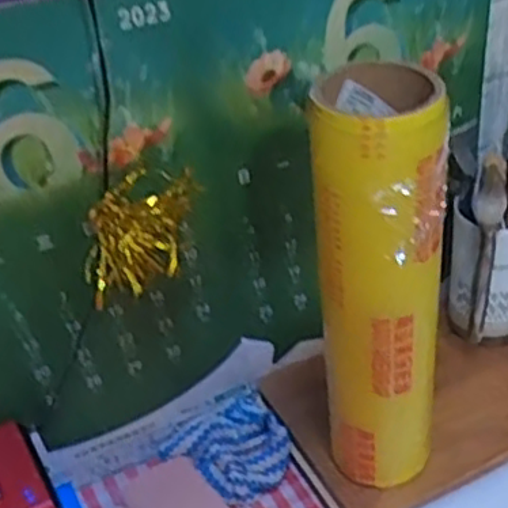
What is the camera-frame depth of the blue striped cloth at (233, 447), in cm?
79.3
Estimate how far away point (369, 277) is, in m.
0.608
